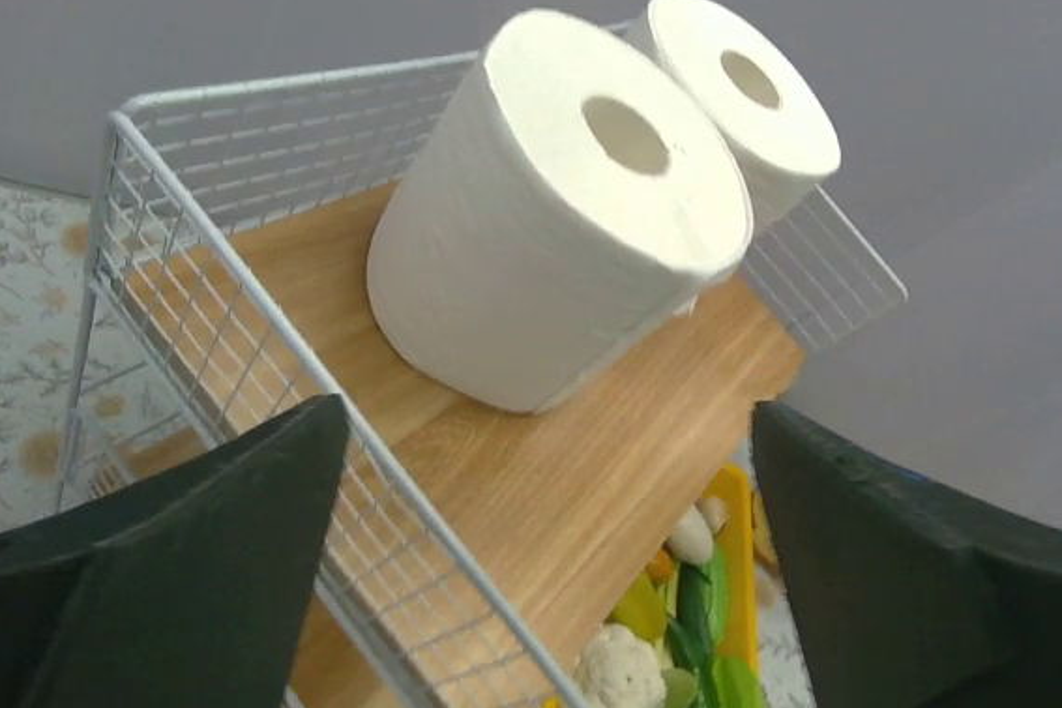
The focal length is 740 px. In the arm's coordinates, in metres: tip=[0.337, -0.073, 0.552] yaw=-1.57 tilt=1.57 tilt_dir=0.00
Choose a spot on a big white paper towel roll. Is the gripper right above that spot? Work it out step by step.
Big white paper towel roll: pixel (570, 205)
Going straight down, the gripper lands at: (437, 503)
Offset right in the image ≈ 0.012 m
Offset up in the image ≈ 0.079 m
Image right, in the arm's axes = (cos(yaw), sin(yaw)) = (cos(-1.57), sin(-1.57)) = (0.001, -1.000)
Image up, in the arm's axes = (-sin(yaw), cos(yaw)) = (1.000, 0.001)
Move = offset right · image right + offset up · image up = 0.012 · (0.001, -1.000) + 0.079 · (1.000, 0.001) = (0.079, -0.012) m
Target = tip + move = (0.337, -0.073) + (0.079, -0.012) = (0.416, -0.085) m
Length of the move = √(0.079² + (-0.012)²) = 0.080 m
Lined up (within 0.02 m)? 0.080 ≥ 0.02, so no
